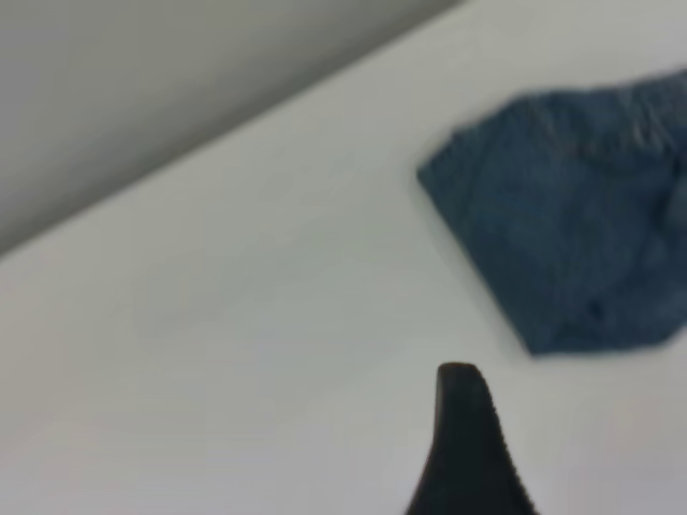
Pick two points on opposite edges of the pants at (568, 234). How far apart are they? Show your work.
True size ~ 24.9 cm
Endpoints: (547, 93), (587, 352)
Size in the image = sqrt((587 - 547)**2 + (352 - 93)**2) = 262 px
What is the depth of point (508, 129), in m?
0.624
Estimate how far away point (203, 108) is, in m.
0.750
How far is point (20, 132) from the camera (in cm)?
65.8
